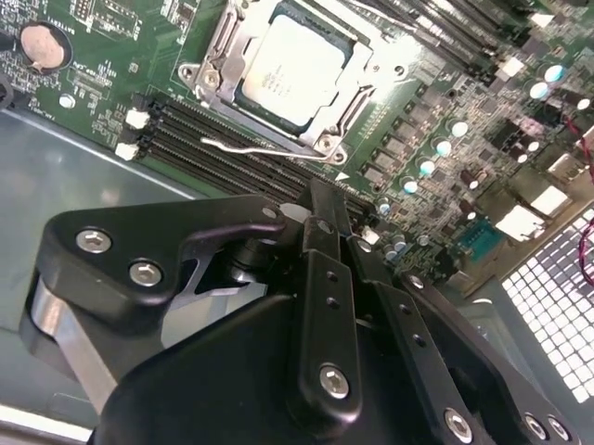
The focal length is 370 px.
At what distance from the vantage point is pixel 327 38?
17.8 centimetres

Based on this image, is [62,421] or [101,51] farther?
[101,51]

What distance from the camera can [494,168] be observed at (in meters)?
0.219

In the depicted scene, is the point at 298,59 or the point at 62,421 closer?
the point at 62,421

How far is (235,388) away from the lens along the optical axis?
6.3 centimetres

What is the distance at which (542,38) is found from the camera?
0.183 m

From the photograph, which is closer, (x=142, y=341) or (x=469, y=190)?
(x=142, y=341)

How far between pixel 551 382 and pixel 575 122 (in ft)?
0.440

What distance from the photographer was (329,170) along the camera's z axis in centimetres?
22.2

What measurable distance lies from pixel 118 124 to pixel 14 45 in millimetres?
59

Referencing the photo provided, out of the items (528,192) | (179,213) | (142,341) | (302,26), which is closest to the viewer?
(142,341)

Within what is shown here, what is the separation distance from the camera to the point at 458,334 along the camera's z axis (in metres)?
0.102

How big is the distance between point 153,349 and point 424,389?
5.3 cm

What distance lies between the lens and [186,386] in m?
0.060

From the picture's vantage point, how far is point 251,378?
0.066 metres

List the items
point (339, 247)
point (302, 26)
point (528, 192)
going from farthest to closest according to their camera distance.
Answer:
point (528, 192) → point (302, 26) → point (339, 247)

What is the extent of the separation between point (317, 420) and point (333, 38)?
0.170 meters

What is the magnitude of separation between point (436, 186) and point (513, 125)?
0.053 m

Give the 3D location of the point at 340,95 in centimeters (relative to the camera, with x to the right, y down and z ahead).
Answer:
(2.3, -6.5, 19.1)

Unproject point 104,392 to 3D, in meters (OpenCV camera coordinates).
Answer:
(-0.034, 0.030, 0.064)

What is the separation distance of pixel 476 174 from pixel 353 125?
8.2cm

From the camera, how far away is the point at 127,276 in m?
0.070

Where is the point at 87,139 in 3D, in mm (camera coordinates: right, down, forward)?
(-121, -47, 213)
